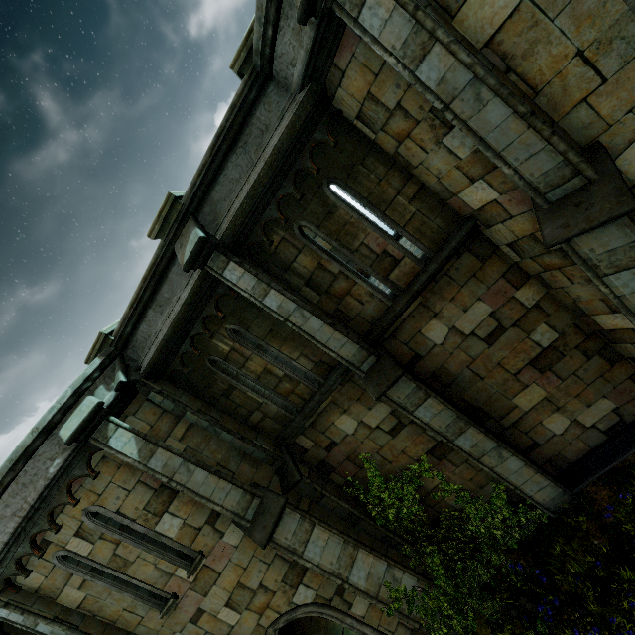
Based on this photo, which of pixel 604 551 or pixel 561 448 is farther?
pixel 561 448

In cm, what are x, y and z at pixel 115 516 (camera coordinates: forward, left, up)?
(652, 415, -408)

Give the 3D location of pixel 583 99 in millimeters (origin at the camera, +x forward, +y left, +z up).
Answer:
(3695, -3101, 2535)

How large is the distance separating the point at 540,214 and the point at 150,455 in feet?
27.2

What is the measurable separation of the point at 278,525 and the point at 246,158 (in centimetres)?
758

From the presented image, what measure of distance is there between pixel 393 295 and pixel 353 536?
6090mm

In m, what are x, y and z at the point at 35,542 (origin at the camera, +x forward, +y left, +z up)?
(6.26, 5.57, -4.43)

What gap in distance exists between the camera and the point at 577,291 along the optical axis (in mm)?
5758

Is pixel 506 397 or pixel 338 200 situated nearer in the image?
pixel 338 200

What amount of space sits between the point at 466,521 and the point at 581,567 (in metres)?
2.14

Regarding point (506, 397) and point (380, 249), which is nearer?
point (380, 249)

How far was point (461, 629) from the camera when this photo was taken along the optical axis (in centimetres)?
698

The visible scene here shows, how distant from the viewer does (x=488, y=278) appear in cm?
625

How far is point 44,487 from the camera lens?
19.8ft

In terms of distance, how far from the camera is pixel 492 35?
359cm

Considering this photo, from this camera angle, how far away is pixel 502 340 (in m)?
6.61

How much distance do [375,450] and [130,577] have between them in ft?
19.3

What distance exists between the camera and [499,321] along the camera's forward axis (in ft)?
21.3

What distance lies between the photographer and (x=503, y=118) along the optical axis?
12.8 ft

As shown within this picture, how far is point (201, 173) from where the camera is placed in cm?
565

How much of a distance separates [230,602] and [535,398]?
26.4ft
